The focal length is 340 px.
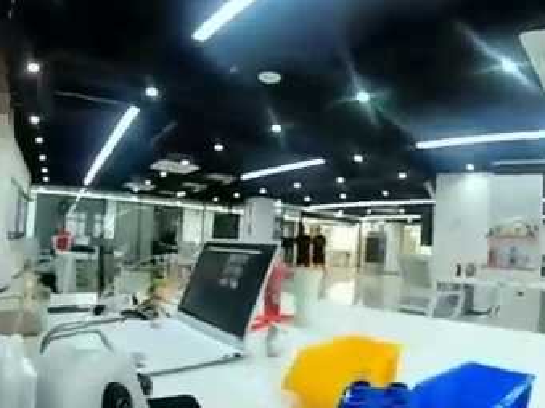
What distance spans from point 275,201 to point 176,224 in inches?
68.05

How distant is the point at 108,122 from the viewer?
452.3cm

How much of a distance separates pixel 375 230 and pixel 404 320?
150.71 inches

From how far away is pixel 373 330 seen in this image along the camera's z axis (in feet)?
2.98

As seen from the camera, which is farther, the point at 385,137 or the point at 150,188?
the point at 150,188

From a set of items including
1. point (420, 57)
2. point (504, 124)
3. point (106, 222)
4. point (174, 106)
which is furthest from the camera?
point (106, 222)

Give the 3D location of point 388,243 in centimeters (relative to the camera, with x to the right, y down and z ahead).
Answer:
(163.6, 55.0, 458.7)

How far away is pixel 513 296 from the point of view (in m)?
2.45

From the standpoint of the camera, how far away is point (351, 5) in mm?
2164

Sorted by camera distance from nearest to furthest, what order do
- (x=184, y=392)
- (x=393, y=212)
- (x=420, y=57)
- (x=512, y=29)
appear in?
(x=184, y=392)
(x=512, y=29)
(x=420, y=57)
(x=393, y=212)

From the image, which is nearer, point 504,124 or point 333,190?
point 504,124

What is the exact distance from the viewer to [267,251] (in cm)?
74.8

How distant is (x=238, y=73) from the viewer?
331.9cm

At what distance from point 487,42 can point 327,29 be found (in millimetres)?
1287

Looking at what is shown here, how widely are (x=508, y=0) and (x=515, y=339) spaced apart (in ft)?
7.21

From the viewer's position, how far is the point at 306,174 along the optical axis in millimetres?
5208

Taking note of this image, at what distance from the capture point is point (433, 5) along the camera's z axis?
192.8 cm

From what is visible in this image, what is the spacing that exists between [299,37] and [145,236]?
409.3cm

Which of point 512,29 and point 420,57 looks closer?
point 512,29

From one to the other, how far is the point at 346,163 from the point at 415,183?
3.618 ft

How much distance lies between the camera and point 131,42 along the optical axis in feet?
9.27

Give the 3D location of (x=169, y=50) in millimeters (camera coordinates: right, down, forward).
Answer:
(-1079, -1494, 2984)

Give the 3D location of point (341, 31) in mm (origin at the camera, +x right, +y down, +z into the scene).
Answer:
(466, -1429, 2486)
